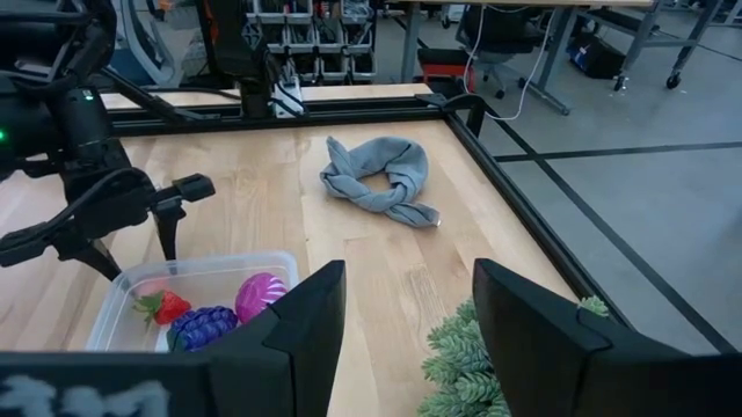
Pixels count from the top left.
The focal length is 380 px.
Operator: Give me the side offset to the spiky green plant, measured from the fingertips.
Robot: Right: 0.048 m.
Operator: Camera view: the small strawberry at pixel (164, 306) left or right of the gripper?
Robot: Left.
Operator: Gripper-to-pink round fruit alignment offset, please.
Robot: Left: 0.116 m / down: 0.140 m.
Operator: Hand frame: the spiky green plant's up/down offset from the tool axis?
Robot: Down: 0.137 m.
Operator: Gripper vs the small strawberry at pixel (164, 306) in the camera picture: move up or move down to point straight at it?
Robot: Down.
